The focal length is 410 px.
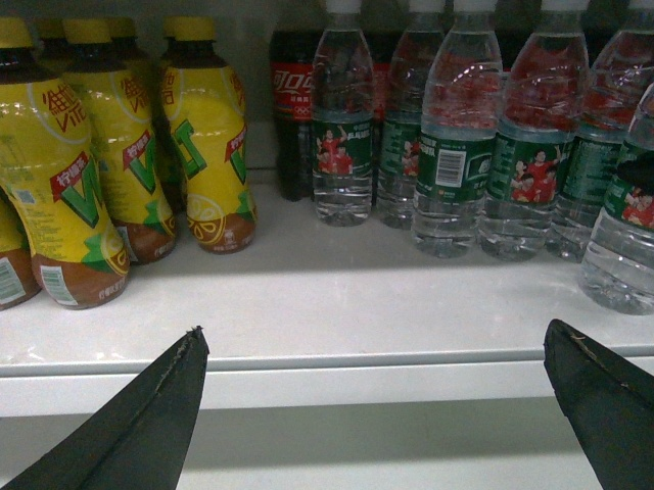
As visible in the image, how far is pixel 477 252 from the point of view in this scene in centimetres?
40.2

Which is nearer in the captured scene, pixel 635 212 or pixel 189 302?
pixel 635 212

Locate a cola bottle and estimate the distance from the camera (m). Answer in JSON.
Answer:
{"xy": [291, 102], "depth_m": 0.435}

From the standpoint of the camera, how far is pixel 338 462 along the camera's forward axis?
465 millimetres

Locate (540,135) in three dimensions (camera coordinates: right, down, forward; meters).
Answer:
(0.161, -0.097, 0.322)

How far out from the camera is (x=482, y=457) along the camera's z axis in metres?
0.465

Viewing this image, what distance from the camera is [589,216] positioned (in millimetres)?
357

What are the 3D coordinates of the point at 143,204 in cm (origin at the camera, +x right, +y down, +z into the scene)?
(-16.6, -4.6, 35.3)

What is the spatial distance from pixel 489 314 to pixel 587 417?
9.71 inches

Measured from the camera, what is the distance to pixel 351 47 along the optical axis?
0.368m

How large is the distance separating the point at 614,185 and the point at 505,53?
0.144 metres

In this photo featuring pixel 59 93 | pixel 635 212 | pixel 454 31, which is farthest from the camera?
pixel 454 31

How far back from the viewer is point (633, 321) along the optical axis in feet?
1.034

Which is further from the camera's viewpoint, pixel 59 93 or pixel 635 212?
pixel 635 212

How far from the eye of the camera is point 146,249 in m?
0.371

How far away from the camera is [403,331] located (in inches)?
12.10

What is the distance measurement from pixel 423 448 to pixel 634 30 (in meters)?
0.440

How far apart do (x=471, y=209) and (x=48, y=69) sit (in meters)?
0.335
